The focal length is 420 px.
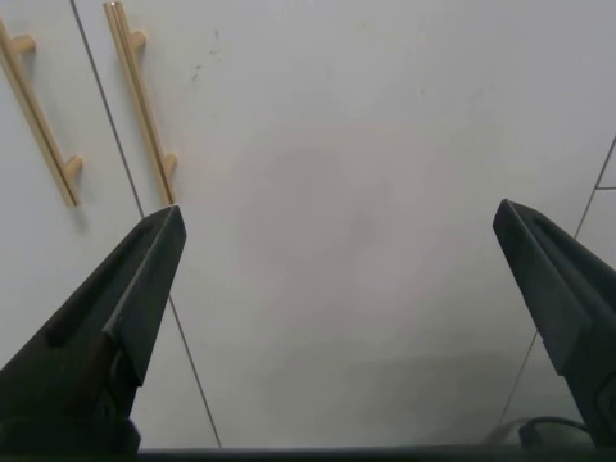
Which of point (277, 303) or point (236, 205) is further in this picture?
point (277, 303)

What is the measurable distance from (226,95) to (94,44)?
87 millimetres

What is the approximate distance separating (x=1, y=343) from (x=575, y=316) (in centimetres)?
54.2

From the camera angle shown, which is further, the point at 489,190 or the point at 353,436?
the point at 353,436

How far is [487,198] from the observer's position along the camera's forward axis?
347 mm

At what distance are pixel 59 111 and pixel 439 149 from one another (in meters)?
0.28

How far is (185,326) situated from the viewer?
0.44 m

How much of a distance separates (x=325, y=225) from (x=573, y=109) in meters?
0.20

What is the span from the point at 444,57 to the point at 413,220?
134 millimetres

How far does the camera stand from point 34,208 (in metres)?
0.34

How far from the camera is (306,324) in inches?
17.25

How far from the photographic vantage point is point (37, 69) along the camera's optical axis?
0.28 metres

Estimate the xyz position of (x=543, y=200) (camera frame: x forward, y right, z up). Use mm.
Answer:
(349, 198, 25)

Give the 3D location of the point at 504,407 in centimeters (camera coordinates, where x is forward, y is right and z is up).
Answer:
(54.7, 26.1, -23.4)

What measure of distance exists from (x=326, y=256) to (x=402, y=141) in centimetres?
12.4

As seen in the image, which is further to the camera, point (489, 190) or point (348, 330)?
point (348, 330)

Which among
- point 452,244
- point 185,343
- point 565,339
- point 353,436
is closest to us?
point 565,339

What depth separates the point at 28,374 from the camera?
7.3 cm

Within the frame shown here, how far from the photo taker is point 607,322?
83mm

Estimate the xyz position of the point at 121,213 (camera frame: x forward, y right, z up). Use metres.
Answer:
(0.349, -0.156, 0.015)

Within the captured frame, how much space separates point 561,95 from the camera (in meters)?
0.29

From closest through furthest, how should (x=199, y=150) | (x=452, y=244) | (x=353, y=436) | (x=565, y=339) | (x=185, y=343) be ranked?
1. (x=565, y=339)
2. (x=199, y=150)
3. (x=452, y=244)
4. (x=185, y=343)
5. (x=353, y=436)

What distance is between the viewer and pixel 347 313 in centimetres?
42.9
